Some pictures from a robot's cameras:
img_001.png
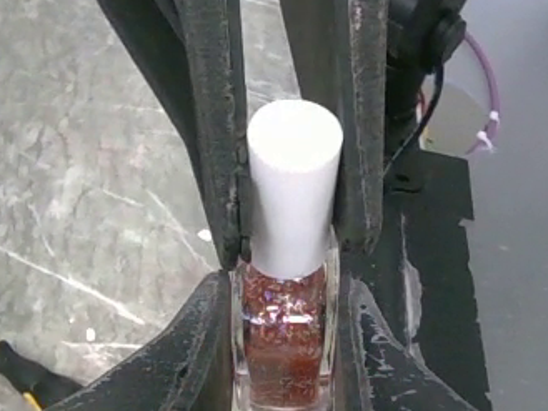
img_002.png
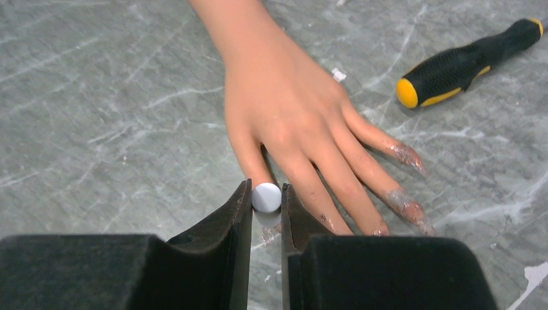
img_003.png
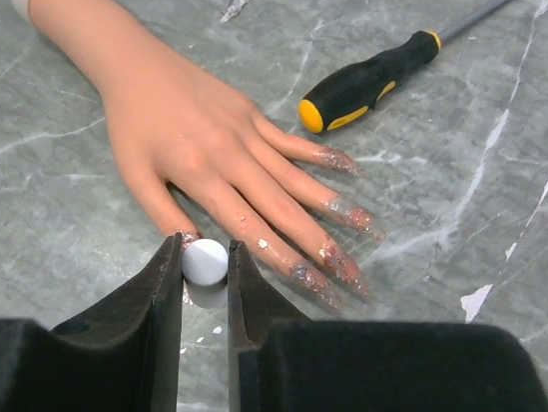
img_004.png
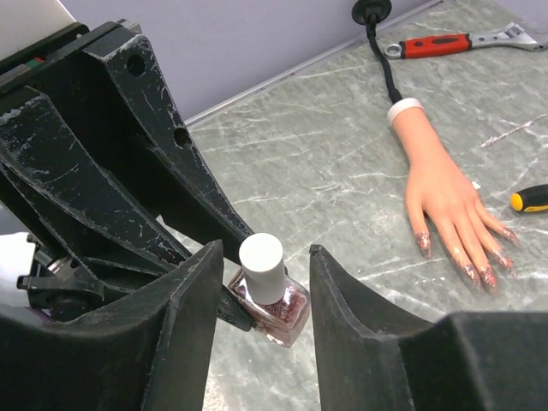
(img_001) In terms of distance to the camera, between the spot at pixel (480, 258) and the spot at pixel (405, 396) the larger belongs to the spot at pixel (480, 258).
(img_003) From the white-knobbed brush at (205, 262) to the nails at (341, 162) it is 13 cm.
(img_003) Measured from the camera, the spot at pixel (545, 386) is 23 cm away.
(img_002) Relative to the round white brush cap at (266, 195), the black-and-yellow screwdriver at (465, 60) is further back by 4 cm.
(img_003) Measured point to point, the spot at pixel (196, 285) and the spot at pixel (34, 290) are 14 cm apart.
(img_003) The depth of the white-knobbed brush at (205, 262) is 14 cm.
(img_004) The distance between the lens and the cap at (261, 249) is 13 cm.
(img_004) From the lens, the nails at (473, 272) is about 40 cm away.
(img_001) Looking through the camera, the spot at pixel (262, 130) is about 11 cm away.
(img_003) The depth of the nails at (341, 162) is 25 cm.
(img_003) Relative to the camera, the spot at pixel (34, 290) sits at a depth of 23 cm.
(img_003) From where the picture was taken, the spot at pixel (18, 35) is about 28 cm away.
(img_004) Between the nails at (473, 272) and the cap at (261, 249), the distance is 35 cm.
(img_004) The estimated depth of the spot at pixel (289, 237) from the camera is 49 cm.
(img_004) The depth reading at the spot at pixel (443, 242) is 45 cm.
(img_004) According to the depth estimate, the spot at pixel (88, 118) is 14 cm from the camera.
